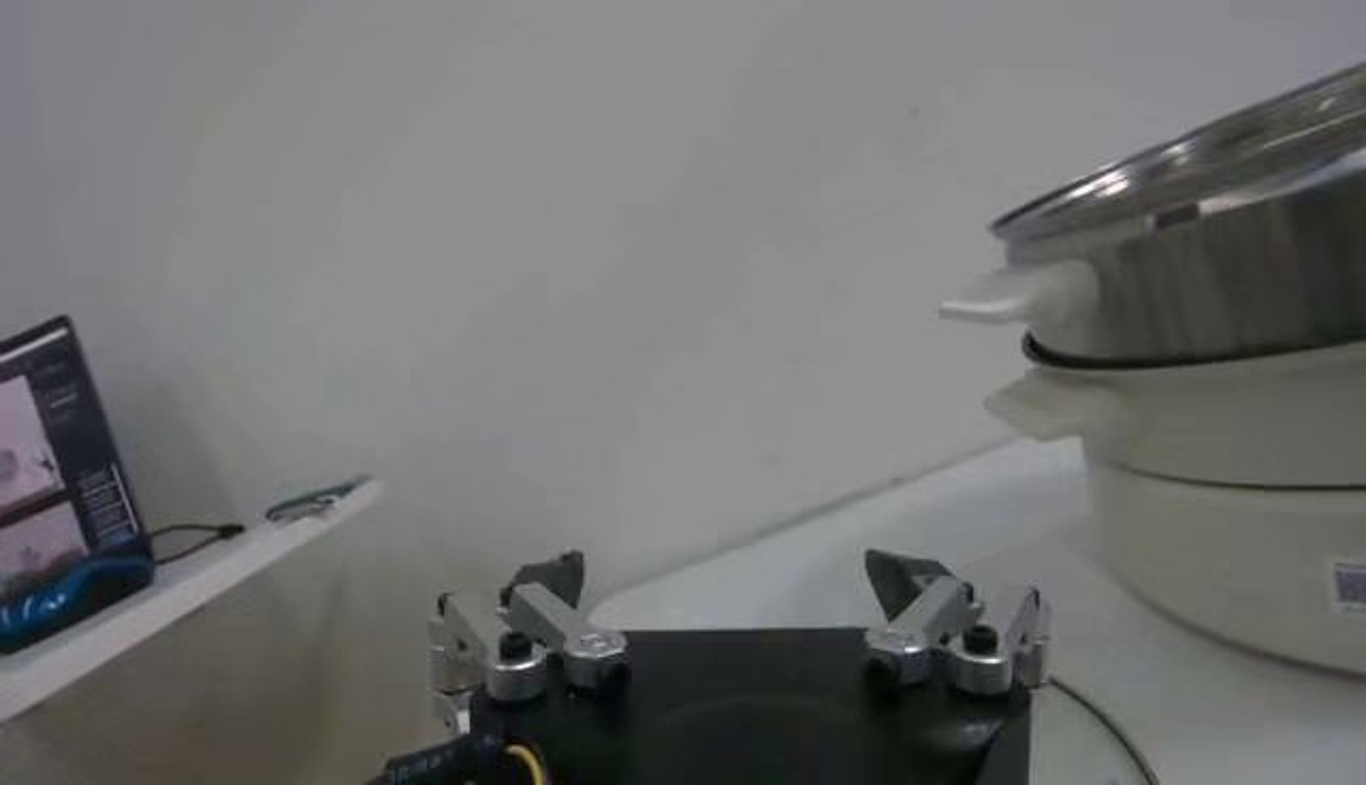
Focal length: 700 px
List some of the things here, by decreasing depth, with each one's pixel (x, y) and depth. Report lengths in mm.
- laptop: [67, 502], 649 mm
- small green object: [316, 502], 534 mm
- blue computer mouse: [94, 583], 434 mm
- white electric steamer pot: [1192, 308], 266 mm

